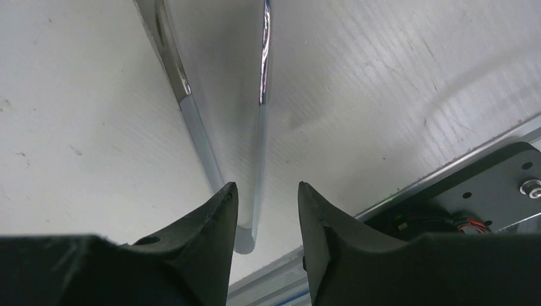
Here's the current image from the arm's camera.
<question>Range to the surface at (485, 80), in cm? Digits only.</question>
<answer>15.7</answer>
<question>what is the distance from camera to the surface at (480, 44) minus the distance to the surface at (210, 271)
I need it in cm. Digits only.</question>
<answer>6.6</answer>
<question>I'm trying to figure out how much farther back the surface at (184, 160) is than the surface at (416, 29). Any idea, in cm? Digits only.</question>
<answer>5.3</answer>
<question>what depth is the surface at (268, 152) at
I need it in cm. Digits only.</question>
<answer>19.1</answer>
